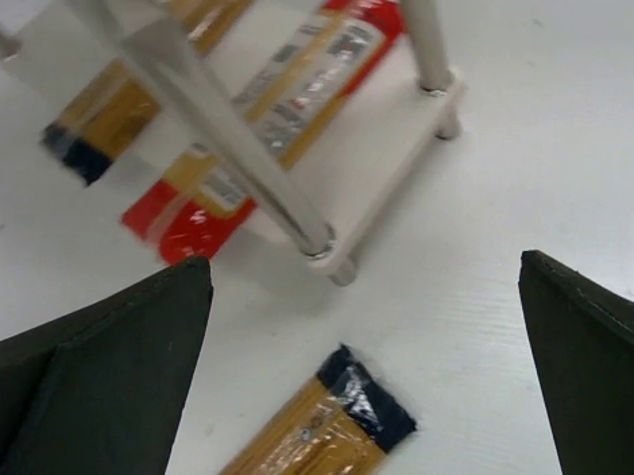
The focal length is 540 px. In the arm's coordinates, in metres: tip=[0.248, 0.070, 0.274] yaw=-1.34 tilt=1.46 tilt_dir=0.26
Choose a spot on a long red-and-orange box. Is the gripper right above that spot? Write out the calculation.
Long red-and-orange box: pixel (287, 97)
Spot straight below the gripper: (459, 428)
Error right in the picture ≈ -0.102 m
Error up in the picture ≈ 0.224 m
Picture right, in the arm's axes = (cos(yaw), sin(yaw)) = (cos(-1.34), sin(-1.34)) = (0.229, -0.973)
Picture up, in the arm's axes = (-sin(yaw), cos(yaw)) = (0.973, 0.229)
Move = error right × picture right + error up × picture up = -0.102 × (0.229, -0.973) + 0.224 × (0.973, 0.229) = (0.195, 0.151) m
Target = tip + move = (0.248, 0.070) + (0.195, 0.151) = (0.443, 0.221) m
Length of the move = √(0.195² + 0.151²) = 0.247 m
Lined up (within 0.02 m)? 0.247 ≥ 0.02, so no
